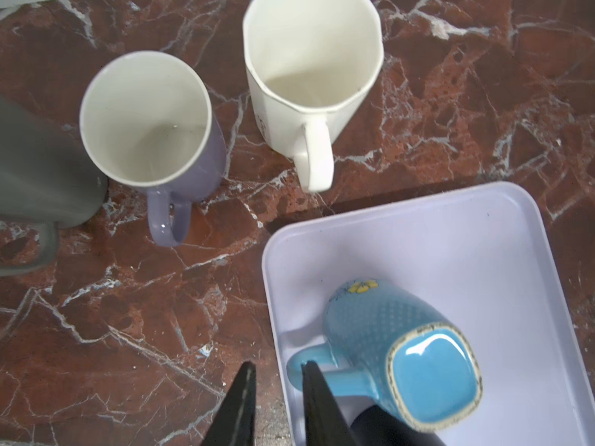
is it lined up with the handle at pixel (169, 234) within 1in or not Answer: No
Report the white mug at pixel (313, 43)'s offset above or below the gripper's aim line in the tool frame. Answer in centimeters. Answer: 11.7 up
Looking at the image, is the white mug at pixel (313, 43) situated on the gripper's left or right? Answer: right
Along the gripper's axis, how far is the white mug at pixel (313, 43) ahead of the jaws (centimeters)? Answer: 16.9
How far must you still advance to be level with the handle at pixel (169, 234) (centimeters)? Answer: 10.4
